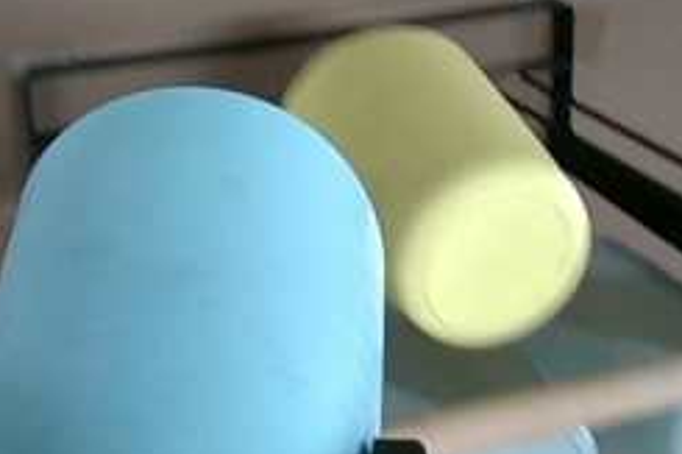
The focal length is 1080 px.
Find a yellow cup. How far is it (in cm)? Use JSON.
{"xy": [482, 215], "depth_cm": 28.6}
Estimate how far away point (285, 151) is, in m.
0.17
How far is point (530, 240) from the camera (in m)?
0.29
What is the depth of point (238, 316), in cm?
14.2
